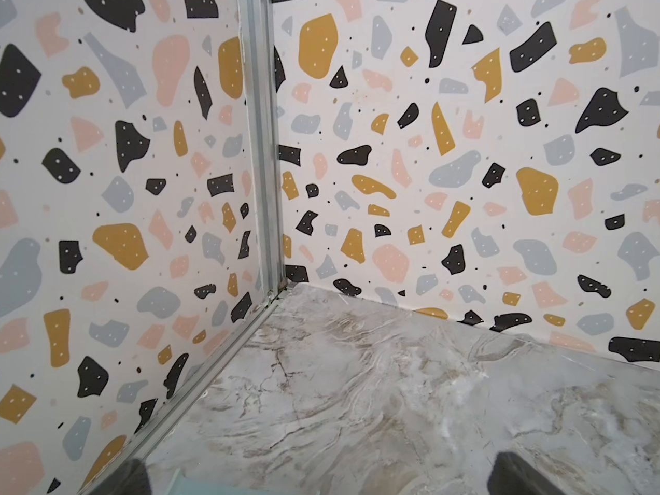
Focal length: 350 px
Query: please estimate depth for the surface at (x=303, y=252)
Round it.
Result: 60 centimetres
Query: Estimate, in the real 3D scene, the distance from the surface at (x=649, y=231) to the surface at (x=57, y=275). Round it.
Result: 62 centimetres
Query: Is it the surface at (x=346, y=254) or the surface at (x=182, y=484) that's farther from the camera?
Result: the surface at (x=346, y=254)
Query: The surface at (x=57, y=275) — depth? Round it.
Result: 29 centimetres
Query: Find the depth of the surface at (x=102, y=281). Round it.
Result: 33 centimetres
